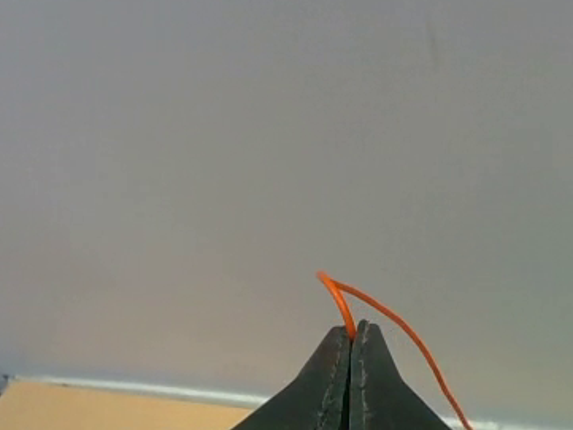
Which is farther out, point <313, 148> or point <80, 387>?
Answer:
point <80, 387>
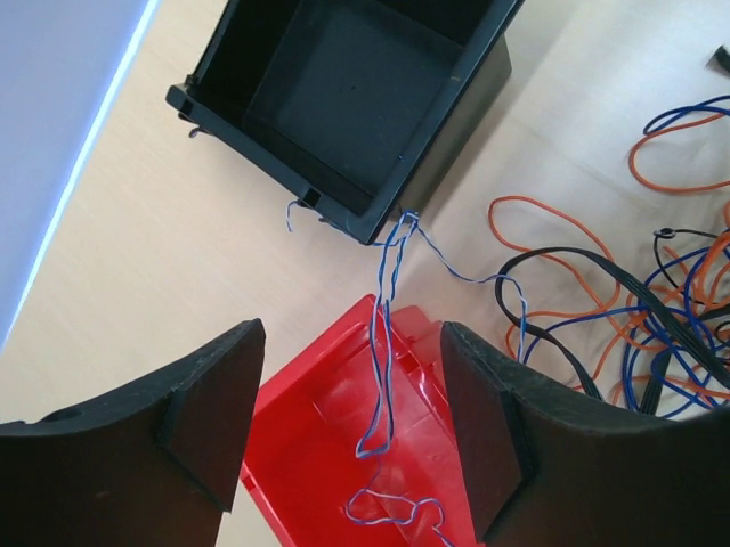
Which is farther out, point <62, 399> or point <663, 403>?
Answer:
point <62, 399>
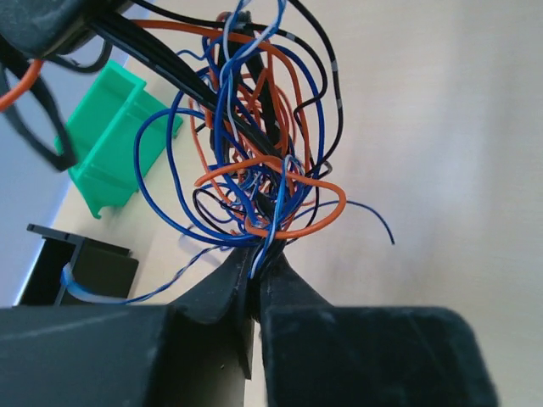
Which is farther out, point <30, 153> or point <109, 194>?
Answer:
point <30, 153>
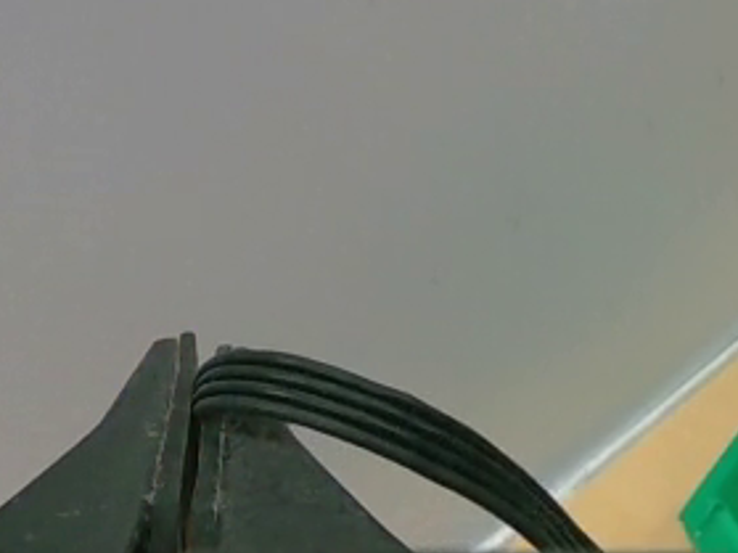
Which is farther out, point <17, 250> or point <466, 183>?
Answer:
point <466, 183>
